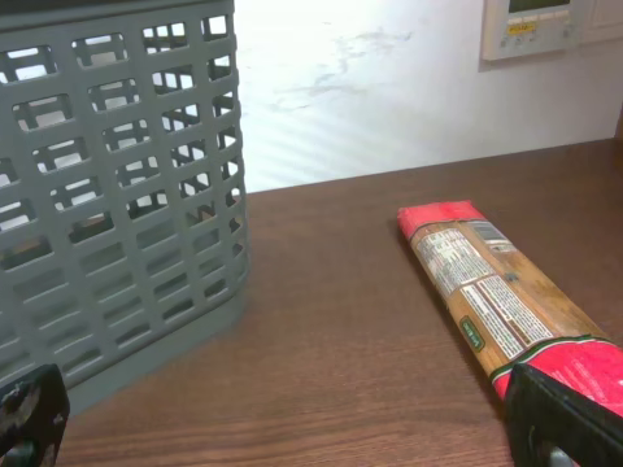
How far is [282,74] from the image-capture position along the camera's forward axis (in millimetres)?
551

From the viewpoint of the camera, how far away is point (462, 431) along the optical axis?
0.876 feet

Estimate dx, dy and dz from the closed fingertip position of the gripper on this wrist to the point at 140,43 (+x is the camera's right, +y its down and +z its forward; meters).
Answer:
(-0.085, -0.135, 0.121)

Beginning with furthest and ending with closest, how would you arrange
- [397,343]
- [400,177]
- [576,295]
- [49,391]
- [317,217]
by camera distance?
[400,177] → [317,217] → [576,295] → [397,343] → [49,391]

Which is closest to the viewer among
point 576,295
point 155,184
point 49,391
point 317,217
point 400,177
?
point 49,391

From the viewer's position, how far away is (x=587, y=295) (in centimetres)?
36.5

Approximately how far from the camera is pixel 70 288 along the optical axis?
0.25 metres

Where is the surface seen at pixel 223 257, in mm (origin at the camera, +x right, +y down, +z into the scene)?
(-68, 19, 325)

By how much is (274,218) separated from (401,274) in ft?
0.64

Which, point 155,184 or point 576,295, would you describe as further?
point 576,295

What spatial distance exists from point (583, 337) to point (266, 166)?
0.44m

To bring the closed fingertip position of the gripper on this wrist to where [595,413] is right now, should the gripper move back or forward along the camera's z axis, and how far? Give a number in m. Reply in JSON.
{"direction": "back", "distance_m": 0.021}

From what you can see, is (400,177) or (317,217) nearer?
(317,217)

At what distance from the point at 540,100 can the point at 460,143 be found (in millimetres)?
126

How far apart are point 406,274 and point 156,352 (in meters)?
0.24

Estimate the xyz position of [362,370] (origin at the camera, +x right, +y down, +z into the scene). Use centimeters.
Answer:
(3.8, 10.2, 31.6)

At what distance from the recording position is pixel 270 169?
61.3 centimetres

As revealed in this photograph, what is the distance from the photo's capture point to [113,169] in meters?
0.23

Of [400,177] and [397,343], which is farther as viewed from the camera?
[400,177]

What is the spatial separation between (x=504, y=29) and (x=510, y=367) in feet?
1.54

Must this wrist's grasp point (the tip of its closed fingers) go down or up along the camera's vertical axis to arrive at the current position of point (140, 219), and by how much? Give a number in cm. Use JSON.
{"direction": "up", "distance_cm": 4.3}

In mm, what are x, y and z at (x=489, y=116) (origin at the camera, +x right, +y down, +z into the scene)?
(259, -171, 625)

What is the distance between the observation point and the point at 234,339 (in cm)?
35.6

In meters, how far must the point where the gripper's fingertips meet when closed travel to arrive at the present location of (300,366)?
0.24

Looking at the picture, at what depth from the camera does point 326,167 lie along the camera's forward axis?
625 mm

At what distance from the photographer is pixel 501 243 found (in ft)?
1.30

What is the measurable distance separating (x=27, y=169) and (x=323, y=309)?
9.99 inches
